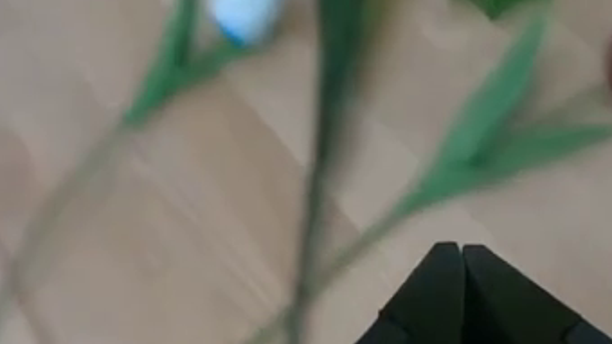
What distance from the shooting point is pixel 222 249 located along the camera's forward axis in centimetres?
32.9

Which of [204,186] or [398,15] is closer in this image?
[398,15]

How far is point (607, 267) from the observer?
8.91 inches

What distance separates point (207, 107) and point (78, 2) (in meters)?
0.151

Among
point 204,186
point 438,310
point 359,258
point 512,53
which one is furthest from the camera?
point 204,186

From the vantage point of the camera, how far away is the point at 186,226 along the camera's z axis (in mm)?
344

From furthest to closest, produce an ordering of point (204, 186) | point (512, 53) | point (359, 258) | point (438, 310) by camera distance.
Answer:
point (204, 186) → point (359, 258) → point (512, 53) → point (438, 310)

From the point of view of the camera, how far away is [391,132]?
0.290 metres

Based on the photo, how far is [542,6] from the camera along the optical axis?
0.262 m

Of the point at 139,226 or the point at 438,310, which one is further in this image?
the point at 139,226

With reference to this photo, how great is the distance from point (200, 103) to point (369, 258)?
14.5 centimetres

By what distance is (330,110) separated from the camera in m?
0.302

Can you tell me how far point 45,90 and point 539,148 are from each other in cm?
33.8

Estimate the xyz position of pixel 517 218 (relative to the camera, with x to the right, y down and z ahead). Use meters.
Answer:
(0.095, 0.021, 0.250)

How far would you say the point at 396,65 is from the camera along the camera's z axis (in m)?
0.296

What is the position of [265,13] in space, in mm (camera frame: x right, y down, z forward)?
(-20, -84, 312)

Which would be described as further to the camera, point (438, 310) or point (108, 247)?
point (108, 247)

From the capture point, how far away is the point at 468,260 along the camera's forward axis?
0.092 m

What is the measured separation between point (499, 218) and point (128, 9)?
28.4 centimetres

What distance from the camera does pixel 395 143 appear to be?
0.946 ft

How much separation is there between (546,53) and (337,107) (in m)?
0.108

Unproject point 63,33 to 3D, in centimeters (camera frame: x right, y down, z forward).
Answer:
(-16.5, -9.7, 43.4)

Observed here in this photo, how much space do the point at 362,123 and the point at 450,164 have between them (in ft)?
0.191
